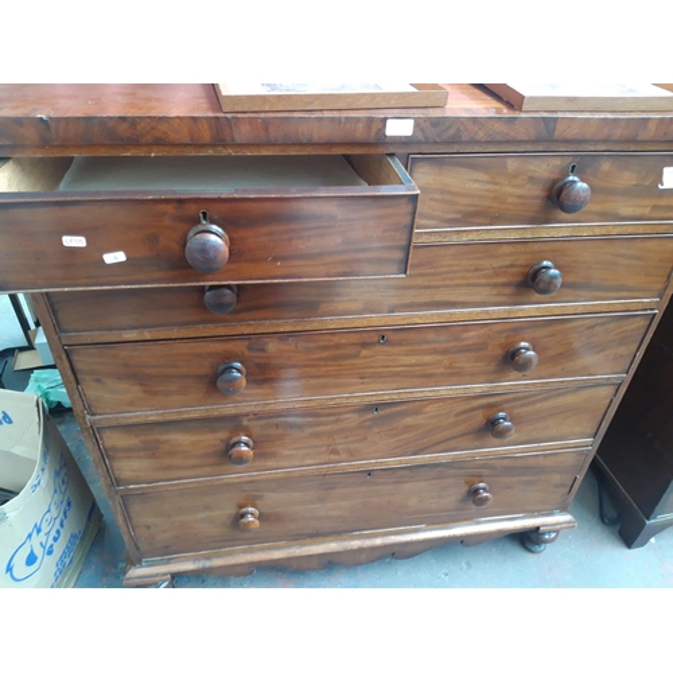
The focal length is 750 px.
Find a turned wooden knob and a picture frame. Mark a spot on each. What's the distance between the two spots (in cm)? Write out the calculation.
Turned wooden knob: at (206, 246), depth: about 99.7 cm
Picture frame: at (327, 97), depth: about 109.2 cm
Difference in the image plane: about 27.8 cm
Depth difference = 109.2 - 99.7 = 9.5 cm
Straight-line distance = sqrt(difference in the image plane^2 + depth difference^2) = sqrt(27.8^2 + 9.5^2) = 29.4 cm
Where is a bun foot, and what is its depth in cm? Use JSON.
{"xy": [537, 540], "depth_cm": 183.0}
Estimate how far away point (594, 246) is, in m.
1.315
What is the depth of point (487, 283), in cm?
132.2
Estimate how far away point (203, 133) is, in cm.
107.2
